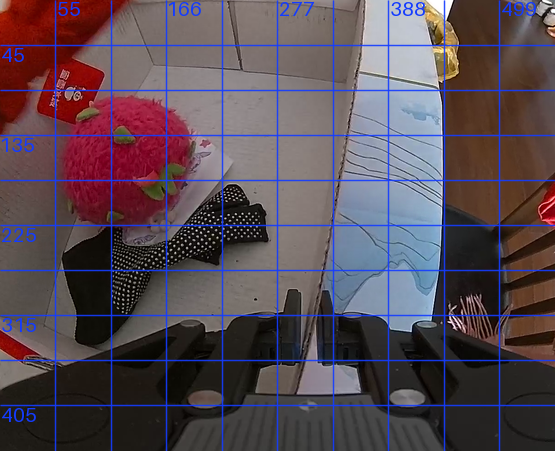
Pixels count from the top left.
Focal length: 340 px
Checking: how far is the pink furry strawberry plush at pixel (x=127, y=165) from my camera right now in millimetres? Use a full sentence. The distance between the camera and the pink furry strawberry plush at pixel (x=127, y=165) comes out to 181 millimeters.
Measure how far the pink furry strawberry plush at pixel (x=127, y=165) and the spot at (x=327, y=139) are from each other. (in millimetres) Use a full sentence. distance from the pink furry strawberry plush at pixel (x=127, y=165) to the spot at (x=327, y=139) is roughly 151 millimeters
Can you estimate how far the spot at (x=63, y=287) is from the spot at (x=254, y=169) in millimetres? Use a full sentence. The spot at (x=254, y=169) and the spot at (x=63, y=287) are 181 millimeters apart.
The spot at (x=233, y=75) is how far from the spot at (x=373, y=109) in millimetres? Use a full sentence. A string stretched from the spot at (x=373, y=109) to the spot at (x=233, y=75) would measure 129 millimeters.
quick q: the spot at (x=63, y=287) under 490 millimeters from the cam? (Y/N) Y.
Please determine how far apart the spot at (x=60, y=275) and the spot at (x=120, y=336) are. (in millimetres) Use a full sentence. The real-world distance between the spot at (x=60, y=275) and the spot at (x=120, y=336) is approximately 78 millimeters.
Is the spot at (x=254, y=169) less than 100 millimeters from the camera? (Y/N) N.
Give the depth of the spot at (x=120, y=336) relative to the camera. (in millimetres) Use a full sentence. In camera coordinates, the spot at (x=120, y=336) has a depth of 215 millimeters.
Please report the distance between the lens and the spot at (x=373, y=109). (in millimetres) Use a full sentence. The camera is separated from the spot at (x=373, y=109) by 257 millimeters.
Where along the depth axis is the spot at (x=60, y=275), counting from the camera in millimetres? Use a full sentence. The spot at (x=60, y=275) is at a depth of 234 millimeters.
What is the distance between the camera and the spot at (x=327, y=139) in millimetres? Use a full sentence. Along the camera's viewing axis, the spot at (x=327, y=139) is 257 millimeters out.
